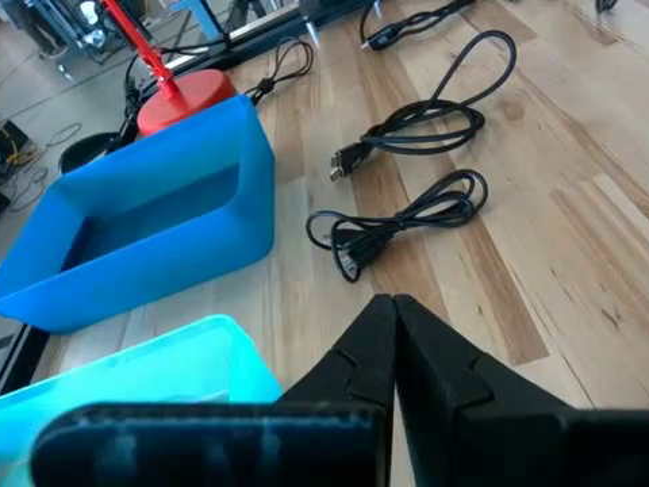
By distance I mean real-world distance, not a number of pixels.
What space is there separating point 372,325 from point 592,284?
0.697 feet

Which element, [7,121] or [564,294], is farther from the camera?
[7,121]

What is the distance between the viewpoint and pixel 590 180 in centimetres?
28.8

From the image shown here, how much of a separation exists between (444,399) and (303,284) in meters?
0.28

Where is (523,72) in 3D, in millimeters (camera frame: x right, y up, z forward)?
(189, 162, 400)

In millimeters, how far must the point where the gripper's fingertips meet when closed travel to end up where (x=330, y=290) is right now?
217

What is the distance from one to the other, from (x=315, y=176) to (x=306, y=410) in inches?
15.78

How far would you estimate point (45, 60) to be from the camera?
5.46 meters

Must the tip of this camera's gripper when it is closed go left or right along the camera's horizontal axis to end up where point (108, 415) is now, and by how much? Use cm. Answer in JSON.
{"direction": "left", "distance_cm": 3.6}

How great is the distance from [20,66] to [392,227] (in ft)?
21.57

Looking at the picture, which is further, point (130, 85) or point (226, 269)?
point (130, 85)

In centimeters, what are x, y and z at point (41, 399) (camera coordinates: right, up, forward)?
(-18.2, -10.1, 29.3)

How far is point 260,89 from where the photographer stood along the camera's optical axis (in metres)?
0.61

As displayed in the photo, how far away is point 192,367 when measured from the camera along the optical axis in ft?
0.93

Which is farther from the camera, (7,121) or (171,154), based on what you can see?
(7,121)

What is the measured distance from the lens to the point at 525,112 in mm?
362

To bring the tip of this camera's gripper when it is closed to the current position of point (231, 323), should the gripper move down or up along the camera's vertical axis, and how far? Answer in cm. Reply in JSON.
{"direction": "down", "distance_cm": 2.5}

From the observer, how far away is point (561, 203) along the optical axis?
0.938 feet

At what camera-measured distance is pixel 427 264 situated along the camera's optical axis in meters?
0.30

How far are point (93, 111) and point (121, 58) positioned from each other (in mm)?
1146

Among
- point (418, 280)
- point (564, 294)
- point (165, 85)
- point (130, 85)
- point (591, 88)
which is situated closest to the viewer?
point (564, 294)

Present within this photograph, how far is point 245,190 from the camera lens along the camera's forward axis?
0.35m

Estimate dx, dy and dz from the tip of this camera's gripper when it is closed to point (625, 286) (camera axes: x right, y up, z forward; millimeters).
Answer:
(150, -4, 123)

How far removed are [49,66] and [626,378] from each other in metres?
6.56

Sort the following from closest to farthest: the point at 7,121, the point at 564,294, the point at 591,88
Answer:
the point at 564,294, the point at 591,88, the point at 7,121

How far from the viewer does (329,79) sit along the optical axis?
1.842 ft

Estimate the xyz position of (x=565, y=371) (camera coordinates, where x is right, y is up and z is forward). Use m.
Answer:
(0.126, -0.066, 0.217)
